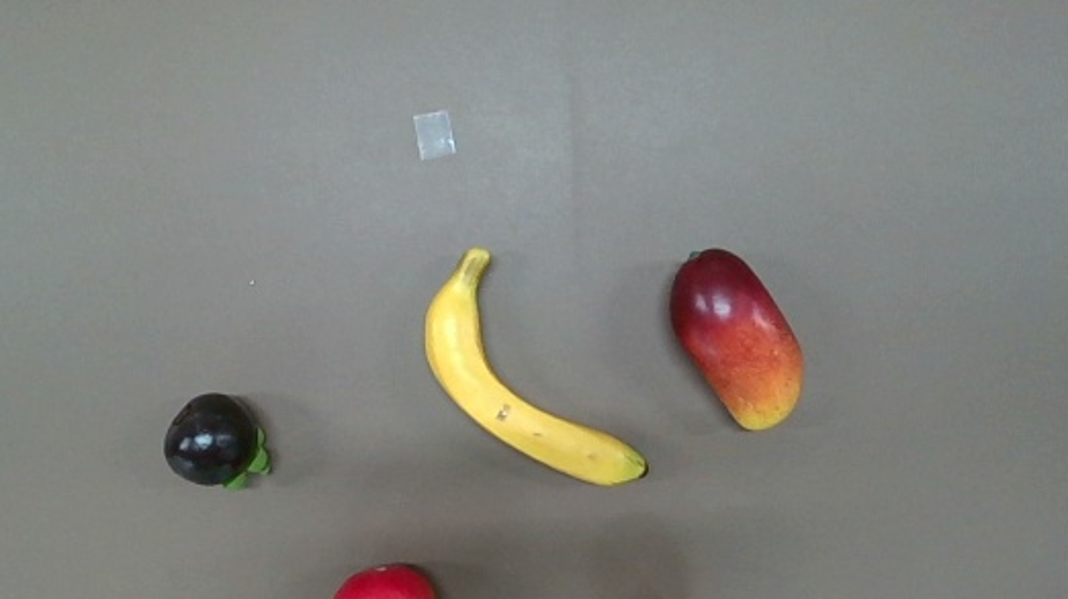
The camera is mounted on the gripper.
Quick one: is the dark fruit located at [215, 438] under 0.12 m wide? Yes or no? yes
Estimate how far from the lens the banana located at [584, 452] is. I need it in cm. That's 51.8 cm.
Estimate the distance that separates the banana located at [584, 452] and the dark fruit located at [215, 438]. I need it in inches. About 9.5 in, straight-line.
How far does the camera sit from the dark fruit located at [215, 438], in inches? Maybe 20.5 in.
